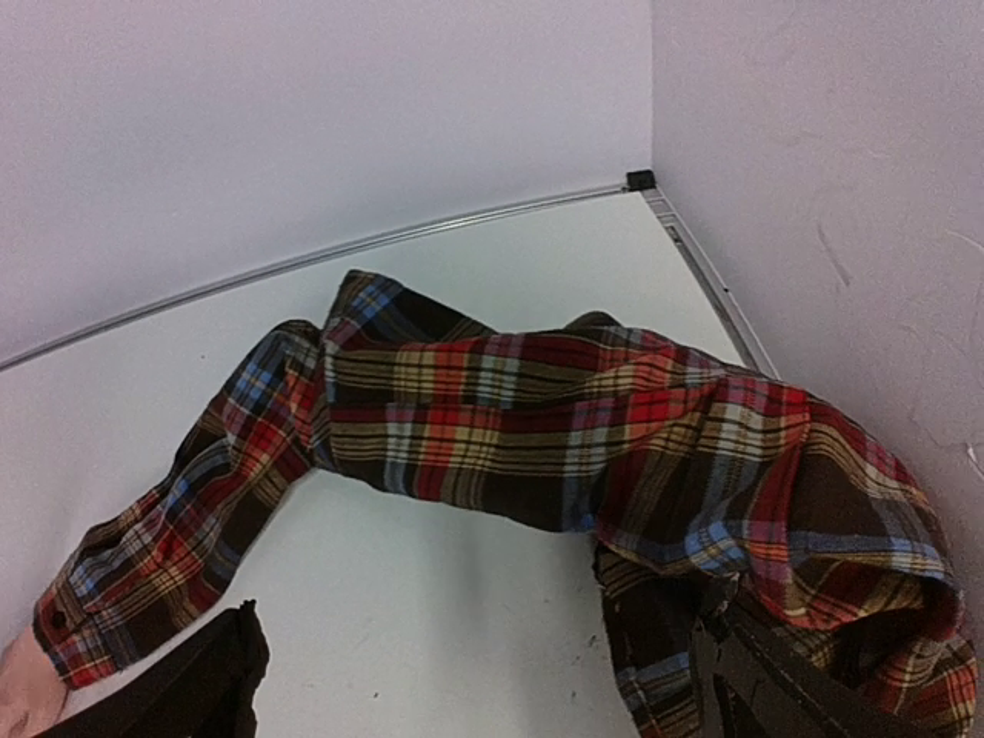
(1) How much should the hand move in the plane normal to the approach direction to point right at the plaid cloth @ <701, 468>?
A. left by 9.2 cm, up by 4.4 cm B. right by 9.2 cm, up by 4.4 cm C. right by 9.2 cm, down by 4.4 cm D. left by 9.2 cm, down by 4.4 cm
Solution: C.
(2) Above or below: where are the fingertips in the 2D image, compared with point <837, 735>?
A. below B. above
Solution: B.
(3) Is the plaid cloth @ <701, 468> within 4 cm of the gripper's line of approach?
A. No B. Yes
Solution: A.
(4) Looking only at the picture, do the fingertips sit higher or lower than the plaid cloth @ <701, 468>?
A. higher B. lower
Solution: B.
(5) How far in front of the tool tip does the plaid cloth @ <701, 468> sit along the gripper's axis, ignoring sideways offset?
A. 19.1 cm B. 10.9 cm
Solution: B.
